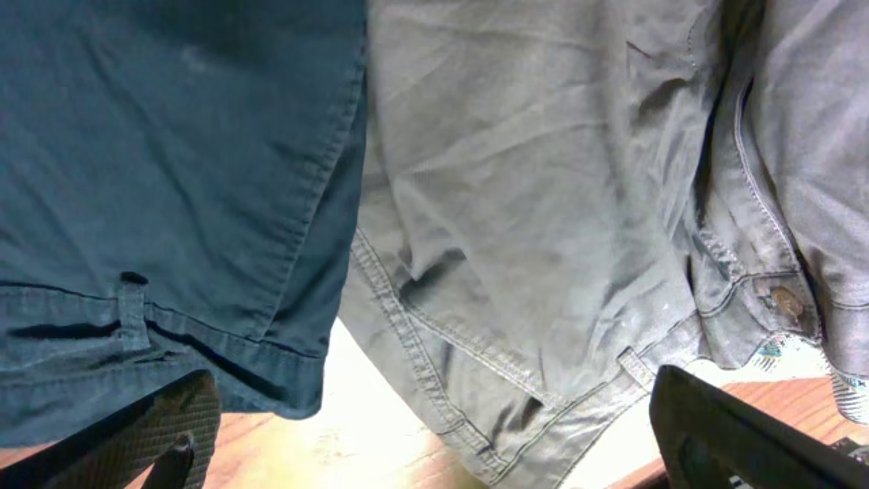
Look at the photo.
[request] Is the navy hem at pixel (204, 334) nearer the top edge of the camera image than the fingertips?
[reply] Yes
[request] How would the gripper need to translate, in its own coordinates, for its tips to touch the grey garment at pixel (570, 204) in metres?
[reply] Right by 0.067 m, up by 0.000 m, forward by 0.129 m
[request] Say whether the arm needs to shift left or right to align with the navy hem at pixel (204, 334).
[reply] Left
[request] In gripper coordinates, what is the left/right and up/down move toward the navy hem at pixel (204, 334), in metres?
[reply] Left by 0.108 m, down by 0.056 m
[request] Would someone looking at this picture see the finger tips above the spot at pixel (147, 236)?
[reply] No
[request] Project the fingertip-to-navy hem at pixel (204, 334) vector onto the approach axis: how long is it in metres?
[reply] 0.099 m
